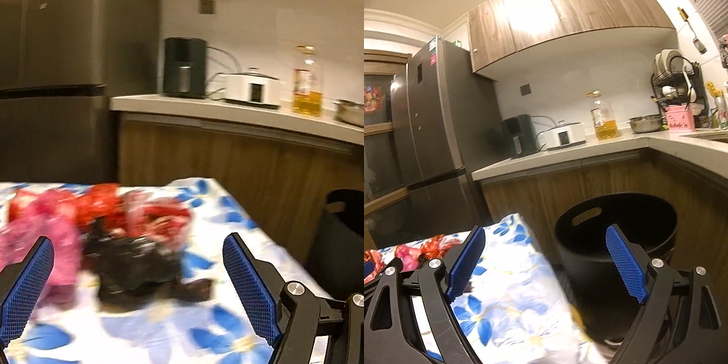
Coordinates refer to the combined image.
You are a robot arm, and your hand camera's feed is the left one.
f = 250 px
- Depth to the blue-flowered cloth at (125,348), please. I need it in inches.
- 6.9 in
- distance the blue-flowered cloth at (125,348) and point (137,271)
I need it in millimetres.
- 72 mm
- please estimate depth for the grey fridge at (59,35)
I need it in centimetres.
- 72.1 cm
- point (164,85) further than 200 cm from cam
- No
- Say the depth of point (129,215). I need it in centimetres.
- 29.7 cm
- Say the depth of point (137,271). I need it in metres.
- 0.209 m
